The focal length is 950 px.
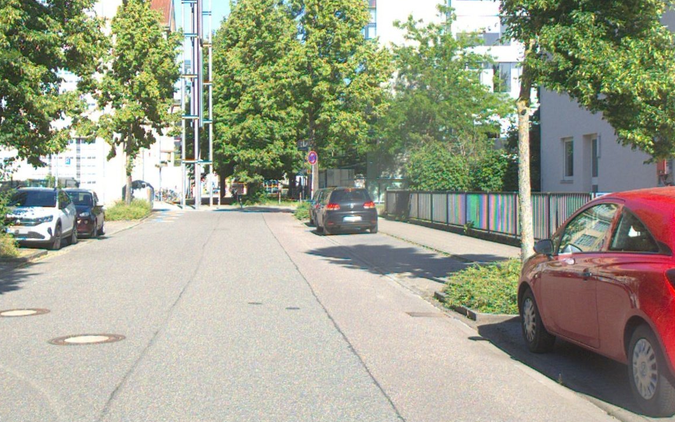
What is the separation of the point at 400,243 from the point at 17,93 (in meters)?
10.0

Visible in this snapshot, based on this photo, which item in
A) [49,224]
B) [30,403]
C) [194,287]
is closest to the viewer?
[30,403]

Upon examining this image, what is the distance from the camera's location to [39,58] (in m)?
22.2

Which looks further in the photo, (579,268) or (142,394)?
(579,268)

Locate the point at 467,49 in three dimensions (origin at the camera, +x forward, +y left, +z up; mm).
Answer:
(63173, -8571, 10199)

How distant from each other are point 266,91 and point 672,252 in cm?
3917

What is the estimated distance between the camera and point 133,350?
8.71 metres

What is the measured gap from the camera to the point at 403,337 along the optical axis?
9739 mm

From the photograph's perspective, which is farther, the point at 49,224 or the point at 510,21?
the point at 49,224

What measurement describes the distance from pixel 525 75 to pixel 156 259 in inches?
387

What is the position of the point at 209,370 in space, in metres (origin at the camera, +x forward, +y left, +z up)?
(7.84, 1.07, -1.26)

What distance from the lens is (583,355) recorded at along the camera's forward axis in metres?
8.68

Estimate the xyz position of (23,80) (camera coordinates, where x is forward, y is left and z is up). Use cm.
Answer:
(2032, 690, 274)

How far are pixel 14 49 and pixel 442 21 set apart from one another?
4928 centimetres

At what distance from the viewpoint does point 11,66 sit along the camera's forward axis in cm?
1996

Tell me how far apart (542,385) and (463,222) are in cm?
2136

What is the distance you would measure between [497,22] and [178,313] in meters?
5.57

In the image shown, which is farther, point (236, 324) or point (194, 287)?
point (194, 287)

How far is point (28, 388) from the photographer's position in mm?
7211

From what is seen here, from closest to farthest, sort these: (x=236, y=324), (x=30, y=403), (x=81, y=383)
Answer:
(x=30, y=403), (x=81, y=383), (x=236, y=324)

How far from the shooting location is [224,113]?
2640 inches

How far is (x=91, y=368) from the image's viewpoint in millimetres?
7863

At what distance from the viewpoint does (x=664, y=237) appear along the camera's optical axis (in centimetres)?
681
